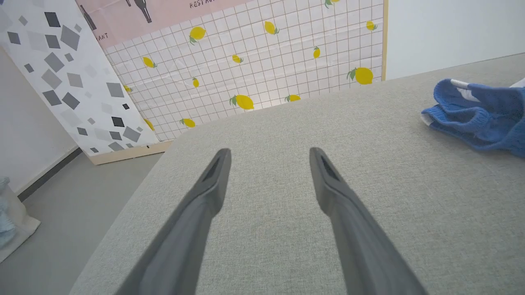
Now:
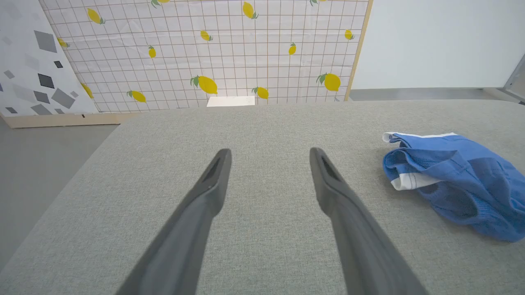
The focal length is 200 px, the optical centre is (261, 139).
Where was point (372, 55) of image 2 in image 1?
[403, 40]
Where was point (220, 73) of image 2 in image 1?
[254, 89]
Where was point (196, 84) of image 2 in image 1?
[234, 103]
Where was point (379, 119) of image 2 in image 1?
[409, 88]
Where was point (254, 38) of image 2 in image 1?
[279, 51]
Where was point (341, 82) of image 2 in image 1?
[374, 73]
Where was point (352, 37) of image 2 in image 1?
[374, 27]
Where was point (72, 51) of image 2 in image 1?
[135, 94]
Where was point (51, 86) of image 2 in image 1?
[122, 125]
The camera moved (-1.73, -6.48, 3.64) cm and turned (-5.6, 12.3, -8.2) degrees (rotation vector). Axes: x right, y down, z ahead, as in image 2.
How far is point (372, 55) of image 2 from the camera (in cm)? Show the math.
Match in image 1: (403, 40)
Lens distortion: small
Corrected for the turn = (403, 40) rotated by (5.6, -12.3, 8.2) degrees = (363, 46)
Disparity in x = 363 - 372 = -9 px, too small to triangulate
Estimated depth ~ 106.4 cm
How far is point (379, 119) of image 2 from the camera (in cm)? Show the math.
Match in image 1: (409, 88)
Lens distortion: small
Corrected for the turn = (409, 88) rotated by (5.6, -12.3, 8.2) degrees = (360, 91)
Disparity in y = 91 - 119 = -28 px
Pixels from centre = 91 - 139 = -48 px
Depth = (focal length * move down - pixels from centre * move ahead) / disparity = (200 * (-6.48) - (-48) * 3.64) / (-28) = (-1296 - (-174.72)) / (-28) = -1121.28 / (-28) = 40.0 cm
